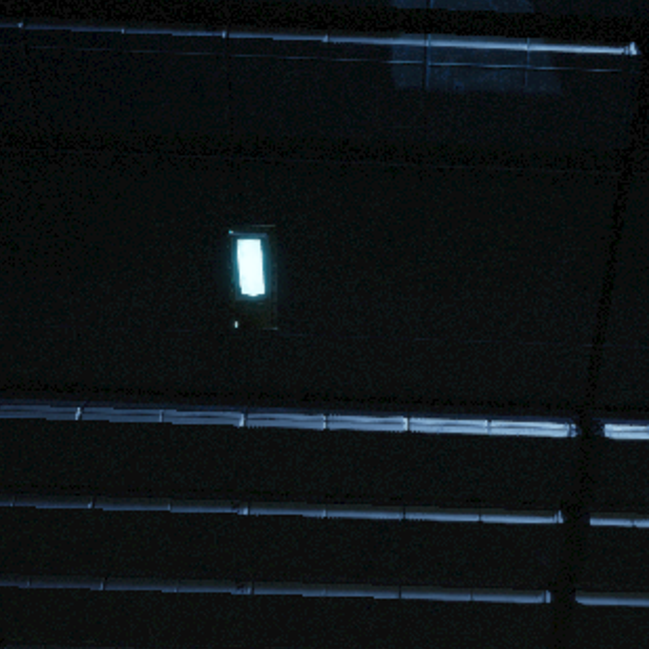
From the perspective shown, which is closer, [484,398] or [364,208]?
[364,208]

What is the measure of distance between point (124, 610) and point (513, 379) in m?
4.60

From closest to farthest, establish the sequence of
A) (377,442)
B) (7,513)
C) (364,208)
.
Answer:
(364,208) → (377,442) → (7,513)

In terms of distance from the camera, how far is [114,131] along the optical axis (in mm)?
5563

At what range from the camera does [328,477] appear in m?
6.28

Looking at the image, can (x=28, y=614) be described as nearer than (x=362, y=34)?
No

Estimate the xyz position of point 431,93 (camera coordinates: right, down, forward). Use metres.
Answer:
(0.84, -1.74, 5.24)

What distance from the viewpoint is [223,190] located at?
5.82 m

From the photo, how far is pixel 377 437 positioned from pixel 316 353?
3.13 feet

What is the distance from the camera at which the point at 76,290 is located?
619 cm

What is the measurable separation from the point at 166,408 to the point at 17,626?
3.03 meters

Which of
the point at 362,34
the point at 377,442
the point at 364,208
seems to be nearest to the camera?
the point at 362,34

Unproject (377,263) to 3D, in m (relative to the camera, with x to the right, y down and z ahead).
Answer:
(0.48, -0.51, 5.87)

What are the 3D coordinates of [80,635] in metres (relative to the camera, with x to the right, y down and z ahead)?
(-2.53, 3.28, 7.07)

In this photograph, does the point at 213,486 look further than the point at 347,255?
Yes

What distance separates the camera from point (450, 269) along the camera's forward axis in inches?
229

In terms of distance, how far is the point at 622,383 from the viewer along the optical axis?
598cm

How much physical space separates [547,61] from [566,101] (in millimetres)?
325

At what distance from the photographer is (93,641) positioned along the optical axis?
23.3ft

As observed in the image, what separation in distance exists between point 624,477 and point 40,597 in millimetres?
5955

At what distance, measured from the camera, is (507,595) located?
21.5ft

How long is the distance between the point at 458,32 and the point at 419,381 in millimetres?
2895

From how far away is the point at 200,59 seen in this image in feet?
17.5
